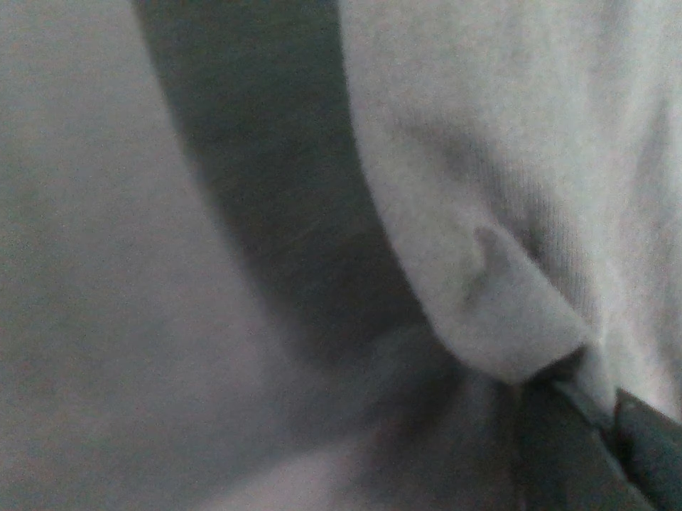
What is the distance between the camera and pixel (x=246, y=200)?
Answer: 15cm
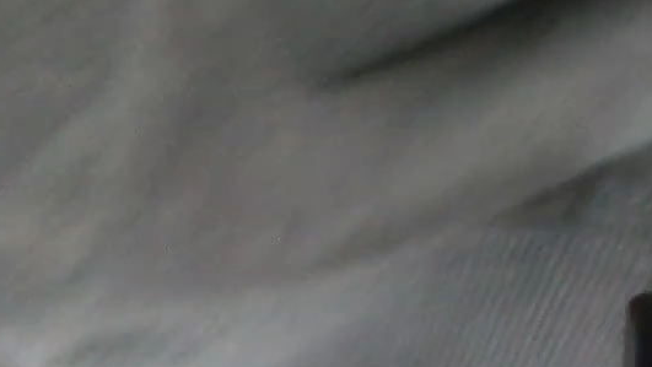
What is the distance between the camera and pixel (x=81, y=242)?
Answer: 15cm
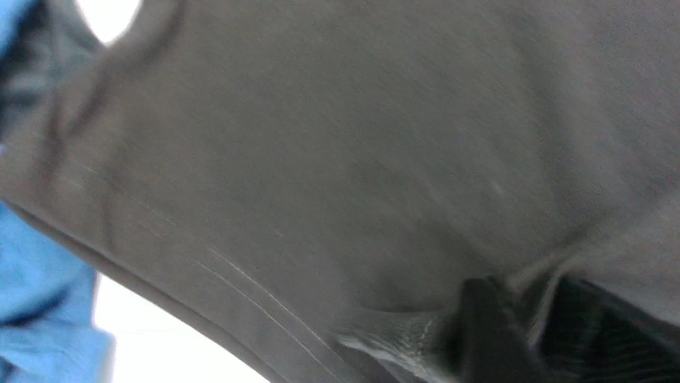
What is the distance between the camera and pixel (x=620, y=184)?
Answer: 15cm
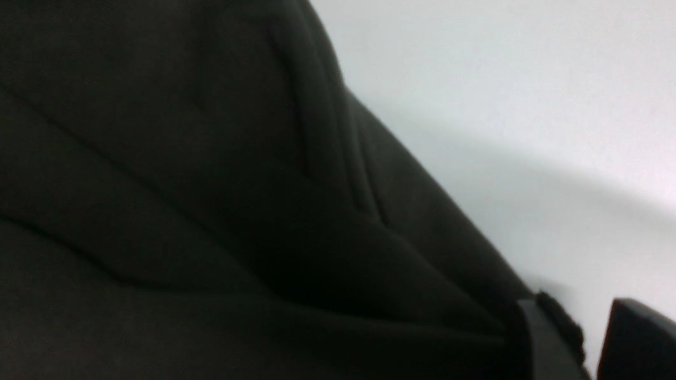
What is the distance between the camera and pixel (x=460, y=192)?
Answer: 13cm
